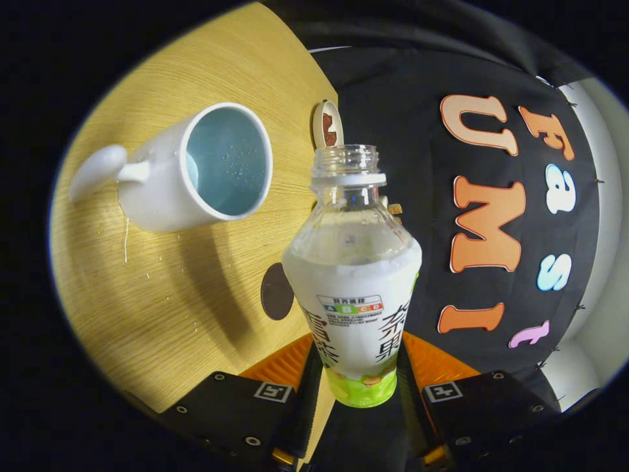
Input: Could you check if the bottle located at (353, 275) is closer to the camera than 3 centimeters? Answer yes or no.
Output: no
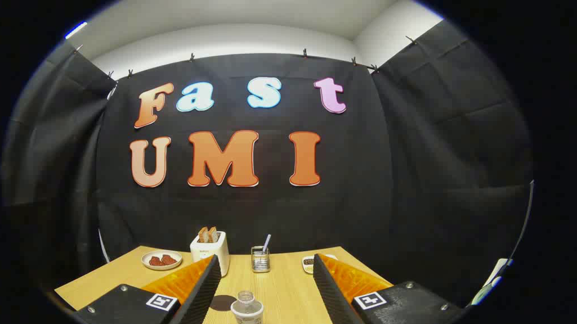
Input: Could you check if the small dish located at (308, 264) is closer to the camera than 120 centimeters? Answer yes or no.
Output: yes
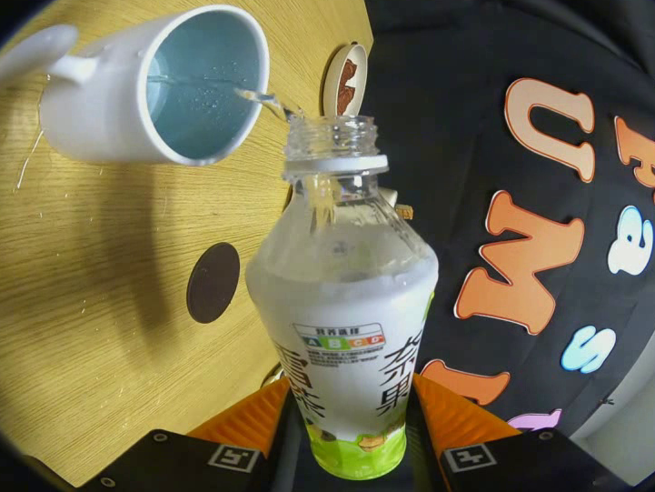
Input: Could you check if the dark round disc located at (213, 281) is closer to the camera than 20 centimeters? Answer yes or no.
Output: no
